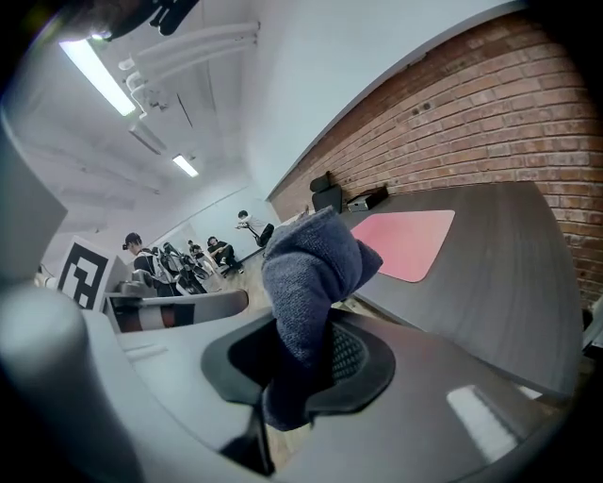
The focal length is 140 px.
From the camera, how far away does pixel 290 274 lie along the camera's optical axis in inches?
3.07

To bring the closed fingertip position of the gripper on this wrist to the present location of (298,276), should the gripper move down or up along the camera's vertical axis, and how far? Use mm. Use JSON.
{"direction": "up", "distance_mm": 30}

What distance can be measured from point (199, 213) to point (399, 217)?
5126 mm

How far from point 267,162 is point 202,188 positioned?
2.926 meters

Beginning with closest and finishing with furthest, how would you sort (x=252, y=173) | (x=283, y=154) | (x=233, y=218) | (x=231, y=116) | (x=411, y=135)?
(x=411, y=135) → (x=283, y=154) → (x=231, y=116) → (x=252, y=173) → (x=233, y=218)

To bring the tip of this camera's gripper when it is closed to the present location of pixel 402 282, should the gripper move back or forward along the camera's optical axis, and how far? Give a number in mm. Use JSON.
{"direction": "forward", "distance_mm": 190}

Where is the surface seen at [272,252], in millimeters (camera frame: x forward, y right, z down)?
(92, -19, 11)

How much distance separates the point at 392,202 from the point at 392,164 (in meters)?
0.266

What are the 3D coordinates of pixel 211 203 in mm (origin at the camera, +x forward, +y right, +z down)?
(4075, -2884, -1011)

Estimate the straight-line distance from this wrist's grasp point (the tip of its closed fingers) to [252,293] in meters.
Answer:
2.705

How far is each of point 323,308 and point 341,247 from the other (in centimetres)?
3.8

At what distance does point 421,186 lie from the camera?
70.3 centimetres

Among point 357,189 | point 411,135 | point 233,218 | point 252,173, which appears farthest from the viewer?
point 233,218

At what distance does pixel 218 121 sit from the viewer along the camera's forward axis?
6.893ft

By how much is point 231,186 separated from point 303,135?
3.811 metres

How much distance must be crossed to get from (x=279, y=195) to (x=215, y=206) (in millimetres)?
2360

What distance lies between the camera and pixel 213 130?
2.303 metres

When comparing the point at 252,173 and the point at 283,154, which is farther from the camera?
the point at 252,173

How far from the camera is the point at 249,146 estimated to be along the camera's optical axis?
9.305ft

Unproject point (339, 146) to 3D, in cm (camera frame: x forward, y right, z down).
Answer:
(110.9, 33.2, -76.9)

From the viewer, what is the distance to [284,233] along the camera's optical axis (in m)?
0.096

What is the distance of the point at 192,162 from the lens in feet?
9.601

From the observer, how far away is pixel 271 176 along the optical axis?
2651mm

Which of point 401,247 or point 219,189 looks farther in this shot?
point 219,189

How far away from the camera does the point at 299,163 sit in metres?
1.847

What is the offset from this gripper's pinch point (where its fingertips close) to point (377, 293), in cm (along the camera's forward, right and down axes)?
(20.6, 19.3, 9.2)

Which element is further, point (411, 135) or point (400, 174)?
point (400, 174)
